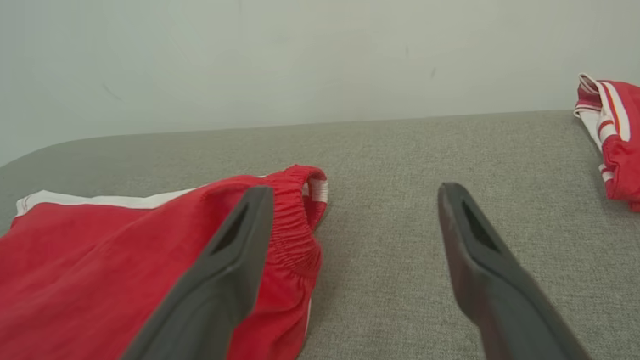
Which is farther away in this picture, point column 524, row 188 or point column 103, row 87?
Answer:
point column 103, row 87
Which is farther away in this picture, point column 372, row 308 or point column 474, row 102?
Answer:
point column 474, row 102
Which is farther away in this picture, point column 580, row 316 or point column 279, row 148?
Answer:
point column 279, row 148
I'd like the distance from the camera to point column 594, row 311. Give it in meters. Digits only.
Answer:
0.180
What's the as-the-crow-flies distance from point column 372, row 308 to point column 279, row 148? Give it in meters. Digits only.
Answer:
0.231
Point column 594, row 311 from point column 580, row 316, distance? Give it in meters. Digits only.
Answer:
0.008
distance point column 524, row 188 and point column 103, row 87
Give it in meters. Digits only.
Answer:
0.725
